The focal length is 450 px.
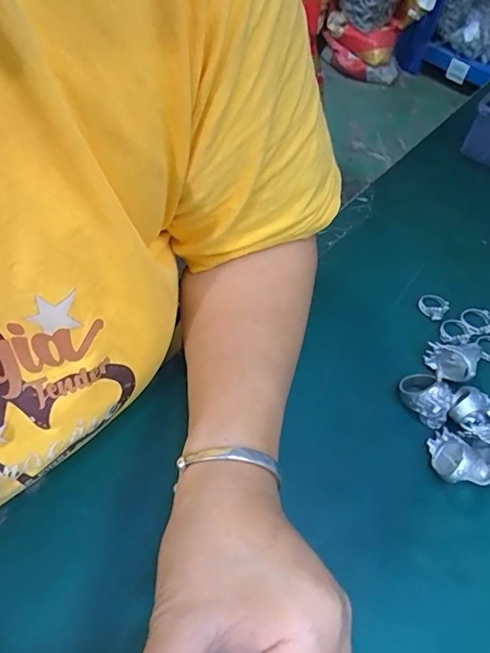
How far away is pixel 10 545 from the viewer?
0.248m

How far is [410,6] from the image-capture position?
2.338 m

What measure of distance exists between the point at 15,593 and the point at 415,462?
0.787 feet

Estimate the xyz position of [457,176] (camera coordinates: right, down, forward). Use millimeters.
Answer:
(218, -154, 459)

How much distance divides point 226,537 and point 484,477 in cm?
18.6

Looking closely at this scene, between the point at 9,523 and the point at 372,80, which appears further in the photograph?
the point at 372,80

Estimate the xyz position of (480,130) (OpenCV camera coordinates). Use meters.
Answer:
(0.228, -0.190, 0.435)

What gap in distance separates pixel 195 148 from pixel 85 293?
2.95 inches

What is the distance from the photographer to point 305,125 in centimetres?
22.1

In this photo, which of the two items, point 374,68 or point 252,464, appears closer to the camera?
point 252,464

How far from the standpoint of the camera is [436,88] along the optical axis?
2345mm

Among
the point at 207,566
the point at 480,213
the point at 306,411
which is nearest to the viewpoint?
the point at 207,566

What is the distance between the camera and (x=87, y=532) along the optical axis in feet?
0.827

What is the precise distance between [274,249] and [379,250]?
15.8 cm

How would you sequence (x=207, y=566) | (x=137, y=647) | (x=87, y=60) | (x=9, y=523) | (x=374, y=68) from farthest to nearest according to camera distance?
1. (x=374, y=68)
2. (x=9, y=523)
3. (x=137, y=647)
4. (x=207, y=566)
5. (x=87, y=60)

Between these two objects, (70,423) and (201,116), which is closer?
(201,116)

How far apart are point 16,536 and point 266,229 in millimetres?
221

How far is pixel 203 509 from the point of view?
178 millimetres

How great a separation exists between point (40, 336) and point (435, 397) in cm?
23.0

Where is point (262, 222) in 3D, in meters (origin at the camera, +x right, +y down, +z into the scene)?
(0.009, -0.056, 0.242)

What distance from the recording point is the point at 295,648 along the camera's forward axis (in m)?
0.145

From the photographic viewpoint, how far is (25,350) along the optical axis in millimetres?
196

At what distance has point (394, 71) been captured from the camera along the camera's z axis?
2.234m
